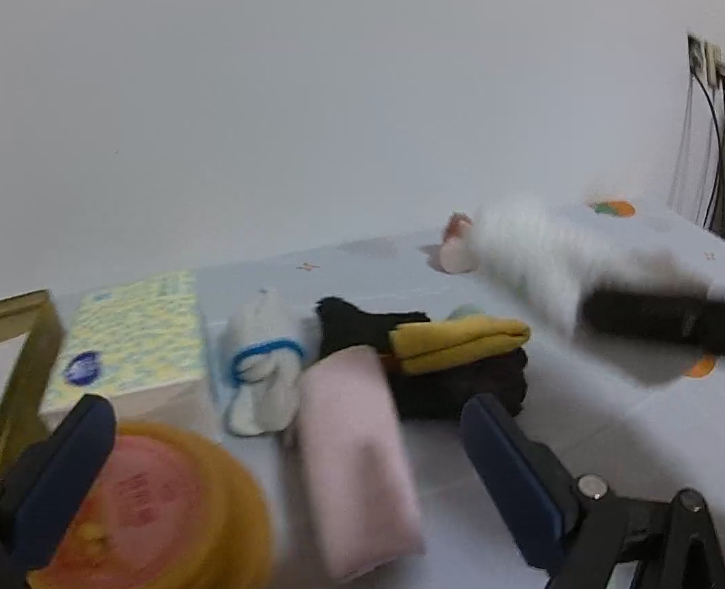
(1) Judging from the image, how far is the surface at x=417, y=540 from the surface at x=379, y=469 in cm?
Solution: 3.8
(2) Tell me: the surface at x=379, y=469 or the surface at x=3, y=284, which is nearer the camera?
Solution: surface at x=379, y=469
(3) From the camera's point of view, is the surface at x=197, y=508 more than 8 cm away?
Solution: yes
(4) how far away is the surface at x=272, y=113 from the camera in this shot
[cm]
Solution: 38.4
(5) What distance separates the surface at x=417, y=540 from the camera in cm?
Solution: 14.5
(6) please estimate depth for the surface at x=3, y=201
[cm]
Solution: 32.1
(7) What's the distance from my viewpoint to the surface at x=380, y=195 in cm?
Solution: 47.1
